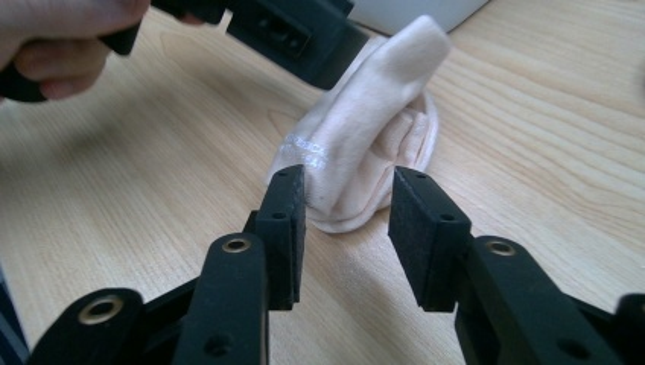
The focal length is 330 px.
1. In three-dimensional space, how far apart are the spot at (486, 137) and the spot at (476, 330)?
a. 6.1 cm
b. 11.4 cm
b
2. From the camera, how far is the spot at (50, 196)?
a. 27.1 cm
b. 16.2 cm
c. 5.7 cm
d. 9.6 cm
b
3. Can you tell how far the spot at (17, 294) is from the camera?
a. 13.4 cm
b. 24.5 cm
a
